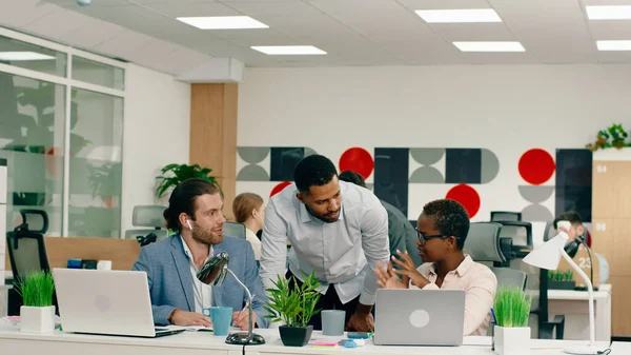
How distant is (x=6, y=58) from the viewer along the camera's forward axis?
8.62m

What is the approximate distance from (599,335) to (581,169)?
4.86 meters

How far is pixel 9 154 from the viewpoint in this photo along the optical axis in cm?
871

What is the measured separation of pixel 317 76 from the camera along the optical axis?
40.1 ft

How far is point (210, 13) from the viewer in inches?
351

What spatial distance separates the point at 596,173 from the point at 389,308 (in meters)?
8.17

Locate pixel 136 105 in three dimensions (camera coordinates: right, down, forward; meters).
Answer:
(-2.09, -0.83, 10.97)

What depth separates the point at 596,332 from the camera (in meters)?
6.93

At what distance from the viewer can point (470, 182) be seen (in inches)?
463

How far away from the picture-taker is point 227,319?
3506mm

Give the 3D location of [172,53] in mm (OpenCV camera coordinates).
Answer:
(-1685, -1467, 11148)

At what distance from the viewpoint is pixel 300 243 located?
4426 mm

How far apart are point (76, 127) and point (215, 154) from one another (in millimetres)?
2850

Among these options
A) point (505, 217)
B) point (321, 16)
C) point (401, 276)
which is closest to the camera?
point (401, 276)

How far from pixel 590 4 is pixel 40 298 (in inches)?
236

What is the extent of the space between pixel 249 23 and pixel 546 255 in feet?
21.8

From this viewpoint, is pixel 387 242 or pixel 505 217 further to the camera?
pixel 505 217

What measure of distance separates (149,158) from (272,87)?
1.99 m

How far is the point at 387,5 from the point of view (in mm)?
8383

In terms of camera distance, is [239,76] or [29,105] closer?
[29,105]

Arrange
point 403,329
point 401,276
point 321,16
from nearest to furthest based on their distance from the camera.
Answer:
point 403,329 < point 401,276 < point 321,16

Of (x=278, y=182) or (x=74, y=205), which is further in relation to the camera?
(x=278, y=182)

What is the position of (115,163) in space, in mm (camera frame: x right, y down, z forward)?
(-2264, -155, 10656)
